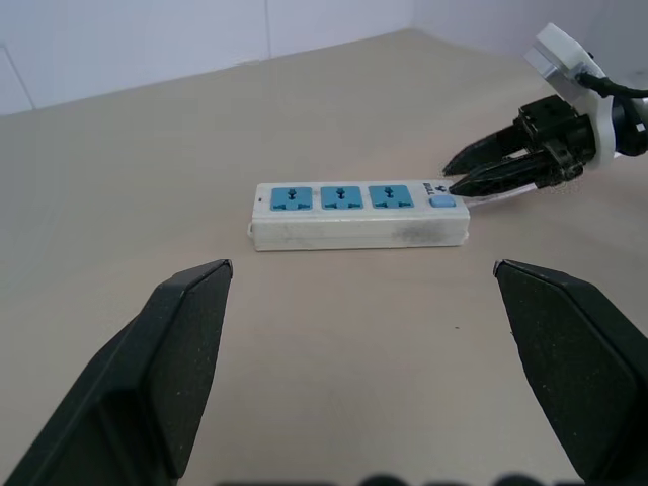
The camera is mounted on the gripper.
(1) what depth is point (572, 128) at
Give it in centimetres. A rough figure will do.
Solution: ~30 centimetres
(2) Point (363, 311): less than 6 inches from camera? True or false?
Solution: false
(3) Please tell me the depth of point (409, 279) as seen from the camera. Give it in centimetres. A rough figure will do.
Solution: ~30 centimetres
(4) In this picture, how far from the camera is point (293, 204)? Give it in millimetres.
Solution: ~311 millimetres
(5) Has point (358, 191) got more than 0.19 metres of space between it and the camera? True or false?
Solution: true
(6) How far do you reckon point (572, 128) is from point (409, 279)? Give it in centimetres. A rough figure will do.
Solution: ~17 centimetres
